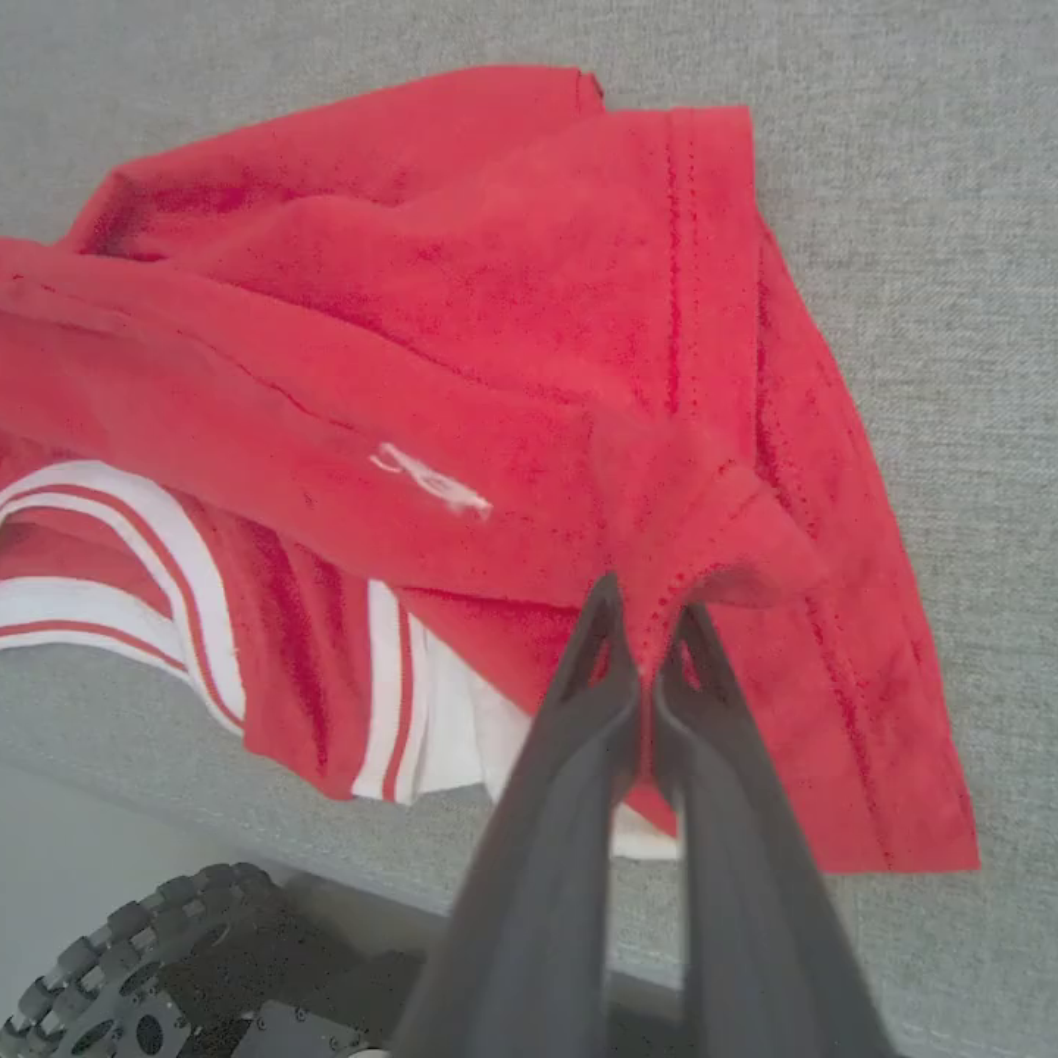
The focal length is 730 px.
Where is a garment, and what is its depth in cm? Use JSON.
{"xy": [398, 372], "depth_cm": 14.0}
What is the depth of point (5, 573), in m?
0.229
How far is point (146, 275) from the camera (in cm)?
15.7
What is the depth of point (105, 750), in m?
0.219
